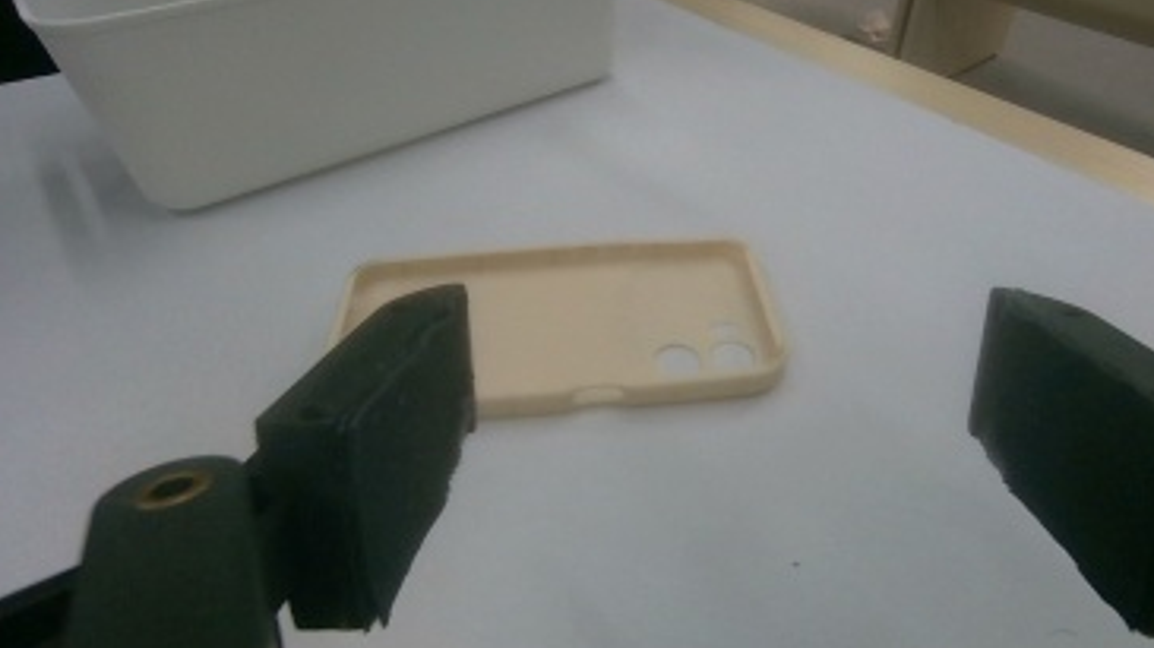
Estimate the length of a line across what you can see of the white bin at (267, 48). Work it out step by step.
Physical span ≈ 25.3 cm
Edge pixels: (77, 89), (612, 12)
Span in the image = √((612 - 77)² + (89 - 12)²) = 541 px
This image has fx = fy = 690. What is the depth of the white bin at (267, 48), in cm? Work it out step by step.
Depth = focal length · physical span / span in the image = 690 · 25.3 / 541 = 32.3 cm
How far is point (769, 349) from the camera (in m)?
0.260
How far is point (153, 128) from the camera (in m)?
0.290
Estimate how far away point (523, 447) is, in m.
0.228
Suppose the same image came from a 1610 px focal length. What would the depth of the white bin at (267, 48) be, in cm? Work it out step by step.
Depth = focal length · physical span / span in the image = 1610 · 25.3 / 541 = 75.3 cm
